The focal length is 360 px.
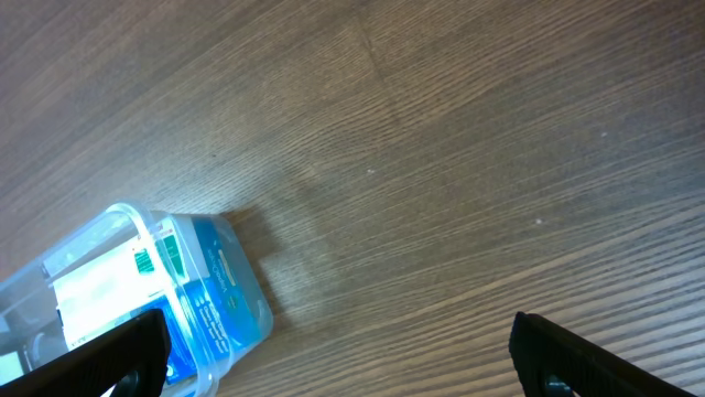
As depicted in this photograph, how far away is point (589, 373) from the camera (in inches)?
2.63

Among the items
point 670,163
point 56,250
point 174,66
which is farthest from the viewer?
point 174,66

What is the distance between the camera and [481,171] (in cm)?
25.0

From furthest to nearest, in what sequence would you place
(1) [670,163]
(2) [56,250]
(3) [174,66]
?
(3) [174,66] → (2) [56,250] → (1) [670,163]

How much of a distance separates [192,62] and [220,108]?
5.4 cm

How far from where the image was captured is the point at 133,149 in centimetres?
33.9

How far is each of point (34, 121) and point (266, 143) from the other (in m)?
0.281

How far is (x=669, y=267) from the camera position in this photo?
0.715ft

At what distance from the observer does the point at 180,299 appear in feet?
0.703

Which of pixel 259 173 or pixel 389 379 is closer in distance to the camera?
pixel 389 379

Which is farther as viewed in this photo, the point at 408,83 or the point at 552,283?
the point at 408,83

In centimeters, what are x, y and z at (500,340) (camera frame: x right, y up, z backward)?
(10.5, -9.9, -24.5)

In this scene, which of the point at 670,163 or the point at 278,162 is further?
the point at 278,162

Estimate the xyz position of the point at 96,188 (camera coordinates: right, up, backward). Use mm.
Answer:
(-252, 9, -352)

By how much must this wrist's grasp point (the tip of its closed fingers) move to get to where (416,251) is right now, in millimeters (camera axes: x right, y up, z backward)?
(50, -5, -167)

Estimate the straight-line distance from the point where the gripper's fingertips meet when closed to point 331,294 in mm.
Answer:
191

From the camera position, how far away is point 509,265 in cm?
24.4

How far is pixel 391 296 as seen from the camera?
26.7 centimetres

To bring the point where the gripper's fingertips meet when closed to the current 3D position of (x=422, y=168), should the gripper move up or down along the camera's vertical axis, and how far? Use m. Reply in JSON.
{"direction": "up", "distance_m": 0.056}

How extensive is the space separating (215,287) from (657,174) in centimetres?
29.8

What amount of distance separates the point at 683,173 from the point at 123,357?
29.3 cm

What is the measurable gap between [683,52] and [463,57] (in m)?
0.129

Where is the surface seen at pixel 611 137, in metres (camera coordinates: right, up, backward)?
(0.168, 0.038, -0.227)

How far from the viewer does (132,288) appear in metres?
0.249

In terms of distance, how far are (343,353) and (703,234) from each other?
0.813 feet

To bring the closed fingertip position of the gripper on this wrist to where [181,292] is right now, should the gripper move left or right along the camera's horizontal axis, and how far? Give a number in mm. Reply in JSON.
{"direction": "left", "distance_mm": 104}

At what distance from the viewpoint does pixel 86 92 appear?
0.357 metres
